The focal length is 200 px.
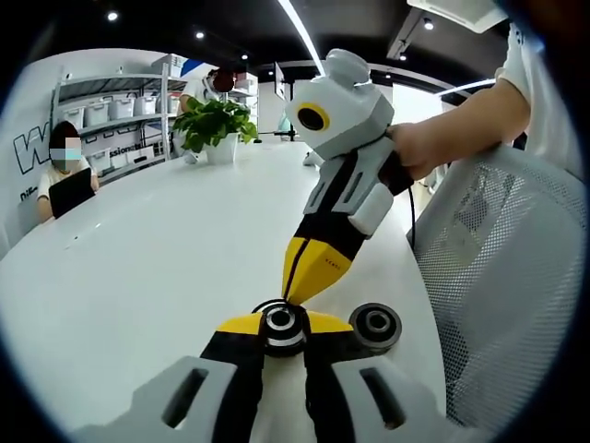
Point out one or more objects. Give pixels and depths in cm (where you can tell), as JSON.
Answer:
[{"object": "mesh chair", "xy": [517, 277]}, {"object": "wheel", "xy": [282, 328], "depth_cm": 11.5}, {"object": "black rubber ring", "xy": [271, 309]}]

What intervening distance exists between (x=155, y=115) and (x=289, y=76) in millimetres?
4579

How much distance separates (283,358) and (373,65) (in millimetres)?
5732

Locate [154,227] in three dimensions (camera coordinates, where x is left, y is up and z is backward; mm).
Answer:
(230, -6, -269)

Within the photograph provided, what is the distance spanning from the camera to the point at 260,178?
51.9 cm

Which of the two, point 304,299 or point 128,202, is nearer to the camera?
point 304,299

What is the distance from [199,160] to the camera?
0.900 meters

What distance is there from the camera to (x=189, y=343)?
11.2cm

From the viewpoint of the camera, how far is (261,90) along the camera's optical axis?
480.1cm

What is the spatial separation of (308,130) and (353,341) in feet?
0.486

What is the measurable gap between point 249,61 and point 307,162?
17.055ft

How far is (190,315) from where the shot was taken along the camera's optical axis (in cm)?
13.7

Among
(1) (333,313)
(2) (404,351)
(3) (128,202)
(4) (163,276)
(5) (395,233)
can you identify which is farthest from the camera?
(3) (128,202)

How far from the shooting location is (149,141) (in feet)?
6.882

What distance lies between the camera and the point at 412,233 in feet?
0.788

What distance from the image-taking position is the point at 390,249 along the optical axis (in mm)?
227

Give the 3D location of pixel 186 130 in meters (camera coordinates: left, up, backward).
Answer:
(0.423, 0.379, -0.642)

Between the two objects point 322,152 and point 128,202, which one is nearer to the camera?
point 322,152
